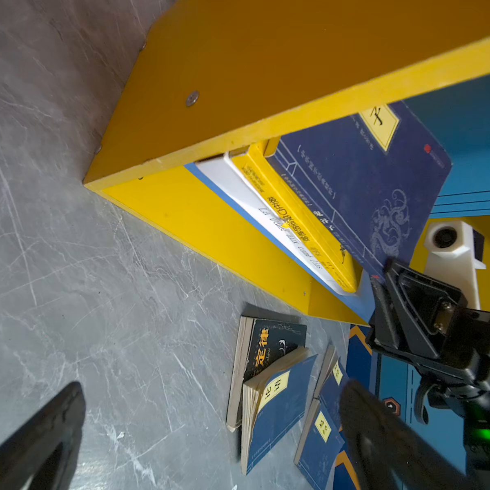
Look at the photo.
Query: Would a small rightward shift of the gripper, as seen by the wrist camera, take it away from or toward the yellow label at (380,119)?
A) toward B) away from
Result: A
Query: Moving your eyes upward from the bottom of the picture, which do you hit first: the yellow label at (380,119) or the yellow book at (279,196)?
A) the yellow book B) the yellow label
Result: A
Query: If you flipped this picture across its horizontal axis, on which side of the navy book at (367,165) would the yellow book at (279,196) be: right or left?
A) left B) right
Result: A
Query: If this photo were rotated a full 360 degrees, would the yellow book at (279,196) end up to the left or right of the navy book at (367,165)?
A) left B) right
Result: A
